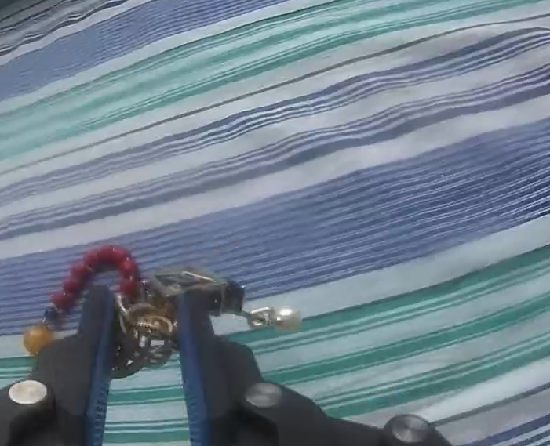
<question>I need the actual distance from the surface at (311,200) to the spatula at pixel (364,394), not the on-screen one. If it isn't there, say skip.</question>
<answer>skip</answer>
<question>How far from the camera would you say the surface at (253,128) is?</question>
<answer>roughly 28.4 centimetres</answer>
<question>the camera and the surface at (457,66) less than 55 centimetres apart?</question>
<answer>yep</answer>
